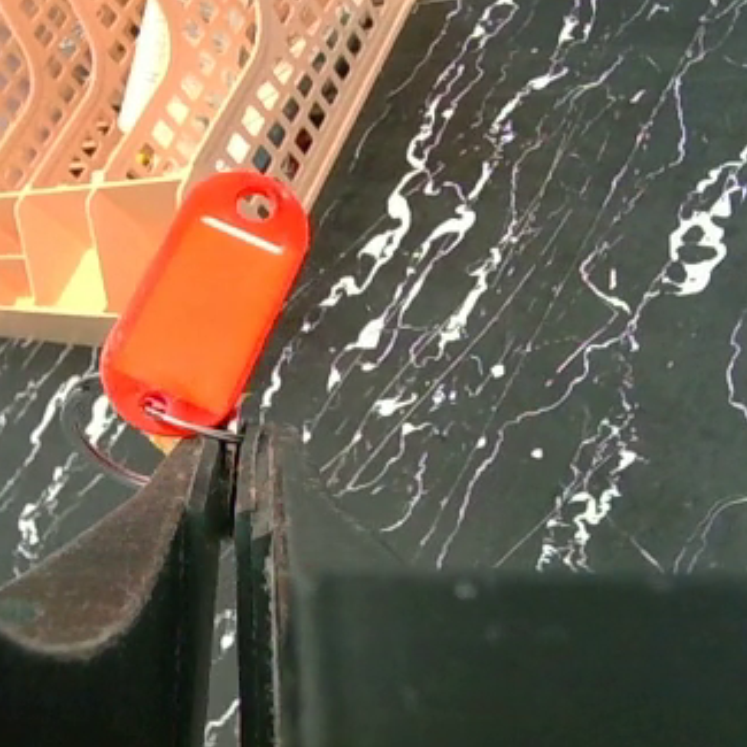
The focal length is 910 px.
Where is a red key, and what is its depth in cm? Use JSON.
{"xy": [182, 350], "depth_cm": 14.0}
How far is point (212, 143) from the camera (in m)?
0.499
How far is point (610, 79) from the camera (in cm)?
47.3
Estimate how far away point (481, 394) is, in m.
0.407
